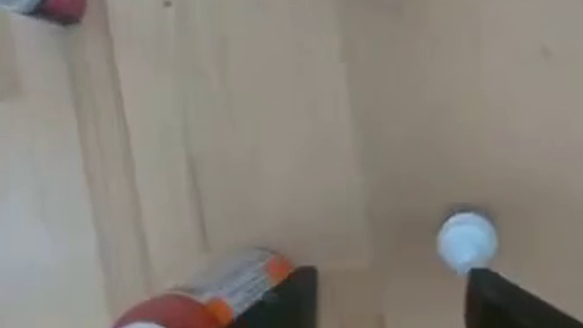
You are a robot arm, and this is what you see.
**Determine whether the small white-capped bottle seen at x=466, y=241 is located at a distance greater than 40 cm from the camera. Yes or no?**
No.

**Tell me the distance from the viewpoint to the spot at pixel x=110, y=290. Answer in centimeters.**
24 cm.

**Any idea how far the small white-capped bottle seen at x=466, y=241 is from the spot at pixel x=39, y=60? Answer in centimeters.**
18 cm.

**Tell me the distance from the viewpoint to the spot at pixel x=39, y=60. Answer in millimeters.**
244 mm.

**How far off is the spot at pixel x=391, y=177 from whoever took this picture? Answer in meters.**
0.20 m.

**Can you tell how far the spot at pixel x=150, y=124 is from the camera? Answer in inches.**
9 in.

